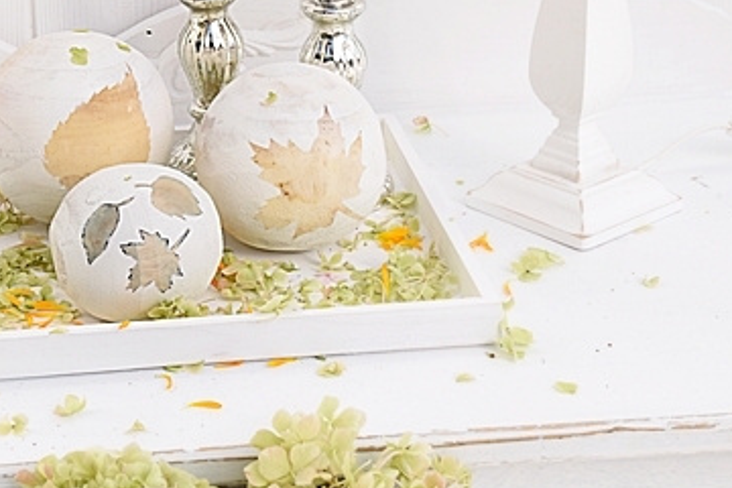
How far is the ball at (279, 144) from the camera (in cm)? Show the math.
Edges: (194, 156), (387, 156)
Actual span: about 12.0 cm
Span in pixels = 387 - 194 = 193 px
Focal length: about 1760 px
Distance = focal length * actual span / span in pixels = 1760 * 12.0 / 193 = 109.4 cm
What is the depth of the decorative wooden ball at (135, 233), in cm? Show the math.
Edges: (48, 240), (223, 240)
Actual span: about 10.1 cm
Span in pixels = 223 - 48 = 175 px
Distance = focal length * actual span / span in pixels = 1760 * 10.1 / 175 = 101.6 cm
